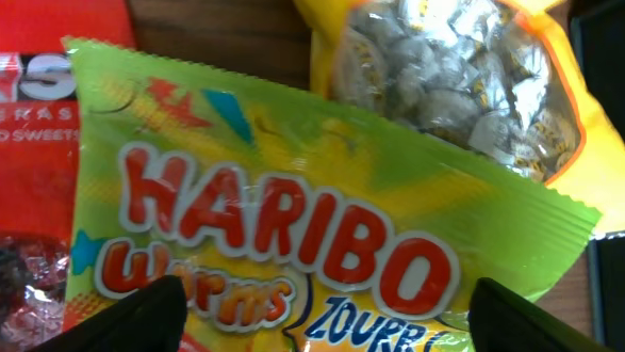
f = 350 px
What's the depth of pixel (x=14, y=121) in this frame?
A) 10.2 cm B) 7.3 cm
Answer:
A)
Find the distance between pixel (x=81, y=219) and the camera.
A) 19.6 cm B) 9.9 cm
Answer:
B)
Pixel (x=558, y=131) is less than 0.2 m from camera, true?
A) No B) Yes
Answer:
B)
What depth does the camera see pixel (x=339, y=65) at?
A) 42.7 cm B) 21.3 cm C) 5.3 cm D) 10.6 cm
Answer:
D)
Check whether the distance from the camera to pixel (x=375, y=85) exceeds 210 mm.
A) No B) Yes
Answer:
A)
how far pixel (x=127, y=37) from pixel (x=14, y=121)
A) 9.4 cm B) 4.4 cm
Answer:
B)
